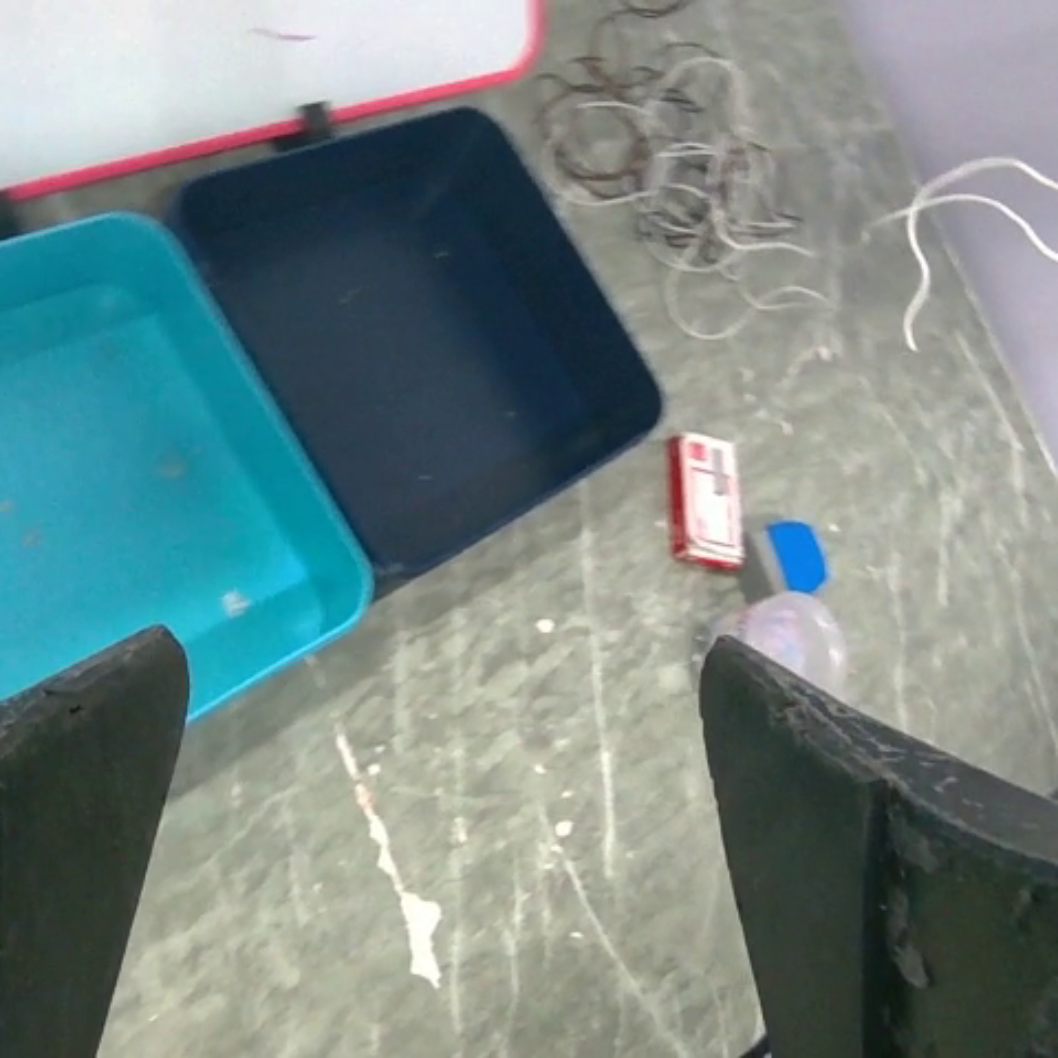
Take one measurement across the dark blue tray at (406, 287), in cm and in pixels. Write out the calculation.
Real size ≈ 19.5 cm
Opposite edges: (322, 143), (530, 506)
Apparent size = √((530 − 322)² + (506 − 143)²) = 418 px
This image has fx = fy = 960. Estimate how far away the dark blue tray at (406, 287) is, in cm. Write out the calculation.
Depth = focal length × real size ÷ apparent size = 960 × 19.5 ÷ 418 = 44.8 cm
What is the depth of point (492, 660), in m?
0.447
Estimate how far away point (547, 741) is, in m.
0.447
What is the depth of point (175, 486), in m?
0.398
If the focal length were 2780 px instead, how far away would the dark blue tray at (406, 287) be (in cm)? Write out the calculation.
Depth = focal length × real size ÷ apparent size = 2780 × 19.5 ÷ 418 = 129.7 cm
